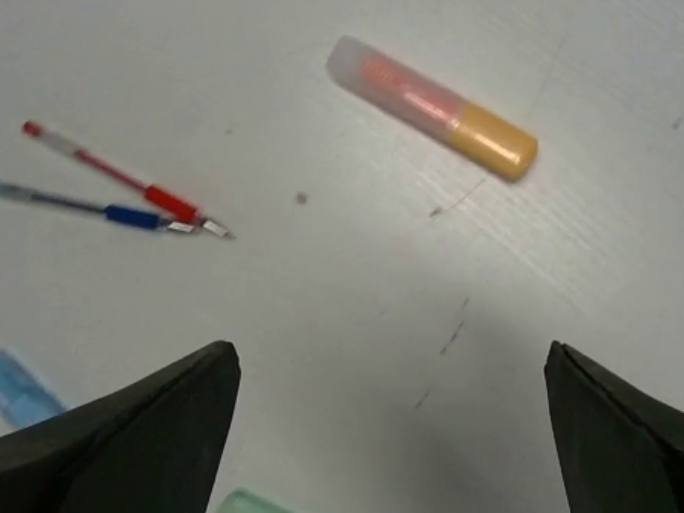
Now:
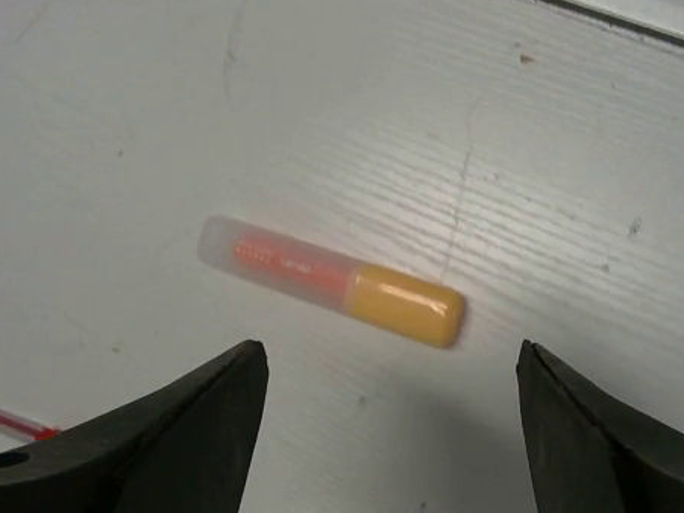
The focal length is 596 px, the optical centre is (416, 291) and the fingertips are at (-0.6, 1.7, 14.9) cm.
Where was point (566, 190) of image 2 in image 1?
[632, 83]
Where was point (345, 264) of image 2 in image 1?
[450, 100]
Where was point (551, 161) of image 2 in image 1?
[626, 58]
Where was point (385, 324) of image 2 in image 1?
[470, 155]
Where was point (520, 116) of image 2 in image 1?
[612, 17]
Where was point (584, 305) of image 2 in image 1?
[624, 175]
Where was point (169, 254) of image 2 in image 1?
[292, 60]
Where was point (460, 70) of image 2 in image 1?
out of view
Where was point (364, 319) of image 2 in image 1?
[455, 148]
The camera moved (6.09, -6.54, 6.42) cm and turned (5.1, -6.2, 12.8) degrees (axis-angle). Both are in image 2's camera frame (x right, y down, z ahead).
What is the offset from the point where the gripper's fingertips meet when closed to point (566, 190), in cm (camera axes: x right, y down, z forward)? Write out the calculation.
Same point in image 1: (632, 83)
Lens distortion: small
With the camera's turn undone = (632, 83) rotated by (-5.1, 6.2, -12.8) degrees = (652, 83)
Shift in y = 83 − 190 = -107 px
Pixels from centre = 83 − 291 = -208 px
Depth = (focal length × move down − pixels from centre × move ahead) ÷ shift = (596 × (-6.54) − (-208) × 6.42) ÷ (-107) = (-3897.84 − (-1335.36)) ÷ (-107) = -2562.48 ÷ (-107) = 23.9 cm
Right of the camera = (x − centre x) × depth ÷ focal length = (566 − 416) × 23.9 ÷ 596 = 6.0 cm
Down from the camera = (y − centre y) × depth ÷ focal length = (190 − 291) × 23.9 ÷ 596 = -4.1 cm
From the fingertips = (right, down, depth) − fingertips = (6.0, -4.1, 23.9) − (-0.6, 1.7, 14.9) = (6.6, -5.8, 9.0) cm
Between the fingers? no
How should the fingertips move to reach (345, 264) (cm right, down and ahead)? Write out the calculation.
Same point in image 1: (450, 100)
Lens distortion: small
With the camera's turn undone = (450, 100) rotated by (-5.1, 6.2, -12.8) degrees = (476, 146)
Shift in x = 476 − 345 = 131 px
Pixels from centre = 476 − 416 = 60 px
Depth = (focal length × move right − pixels from centre × move ahead) ÷ shift = (596 × 6.09 − 60 × 6.42) ÷ 131 = (3629.64 − 385.2) ÷ 131 = 3244.44 ÷ 131 = 24.8 cm
Right of the camera = (x − centre x) × depth ÷ focal length = (345 − 416) × 24.8 ÷ 596 = -3.0 cm
Down from the camera = (y − centre y) × depth ÷ focal length = (264 − 291) × 24.8 ÷ 596 = -1.1 cm
From the fingertips = (right, down, depth) − fingertips = (-3.0, -1.1, 24.8) − (-0.6, 1.7, 14.9) = (-2.4, -2.8, 9.9) cm
Between the fingers? no
